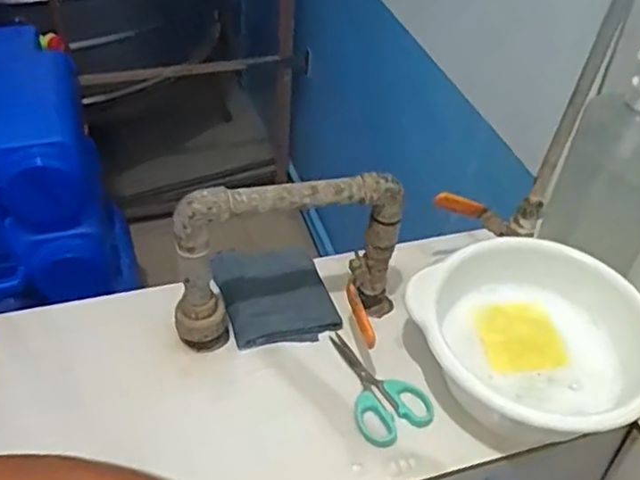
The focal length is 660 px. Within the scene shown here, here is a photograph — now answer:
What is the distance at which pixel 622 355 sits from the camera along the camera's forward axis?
577 millimetres

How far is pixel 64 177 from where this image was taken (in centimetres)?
108.3

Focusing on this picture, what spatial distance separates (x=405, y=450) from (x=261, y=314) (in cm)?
18.1

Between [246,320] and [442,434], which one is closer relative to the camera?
[442,434]

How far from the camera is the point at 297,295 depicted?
0.643m

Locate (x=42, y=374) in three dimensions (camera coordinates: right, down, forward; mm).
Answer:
(-285, 138, 694)

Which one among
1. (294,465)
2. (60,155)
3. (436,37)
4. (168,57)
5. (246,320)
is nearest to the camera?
(294,465)

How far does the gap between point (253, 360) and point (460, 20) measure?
1233 millimetres

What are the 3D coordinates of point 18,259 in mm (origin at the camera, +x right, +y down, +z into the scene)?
(-507, 32, 1138)

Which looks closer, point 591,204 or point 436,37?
point 591,204

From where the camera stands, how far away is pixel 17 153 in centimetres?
105.6

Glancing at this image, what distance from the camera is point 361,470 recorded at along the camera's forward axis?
54.5 cm

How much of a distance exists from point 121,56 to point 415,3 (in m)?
0.757

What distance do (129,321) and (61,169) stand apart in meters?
0.495

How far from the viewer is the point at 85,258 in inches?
46.64

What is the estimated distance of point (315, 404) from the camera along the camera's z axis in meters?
0.583

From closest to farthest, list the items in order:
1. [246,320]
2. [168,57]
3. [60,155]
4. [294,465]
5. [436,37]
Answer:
[294,465], [246,320], [60,155], [436,37], [168,57]

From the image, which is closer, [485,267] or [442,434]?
[442,434]

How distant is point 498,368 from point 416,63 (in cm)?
125.9

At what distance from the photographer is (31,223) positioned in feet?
3.716

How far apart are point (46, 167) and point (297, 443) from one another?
710 millimetres

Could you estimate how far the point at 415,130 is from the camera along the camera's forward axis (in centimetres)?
185.9

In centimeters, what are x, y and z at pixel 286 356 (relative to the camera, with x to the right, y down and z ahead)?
(-3.2, 10.9, 62.3)
